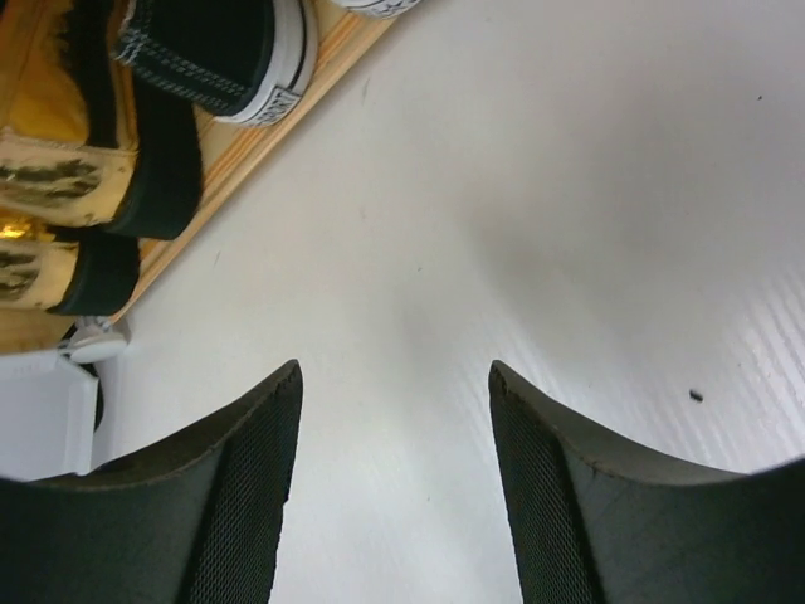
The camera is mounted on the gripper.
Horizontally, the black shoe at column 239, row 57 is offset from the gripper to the left.
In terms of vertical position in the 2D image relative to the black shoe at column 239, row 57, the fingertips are further down.
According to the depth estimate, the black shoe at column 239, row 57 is 19.4 centimetres from the camera.
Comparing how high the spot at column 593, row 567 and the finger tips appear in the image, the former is lower.
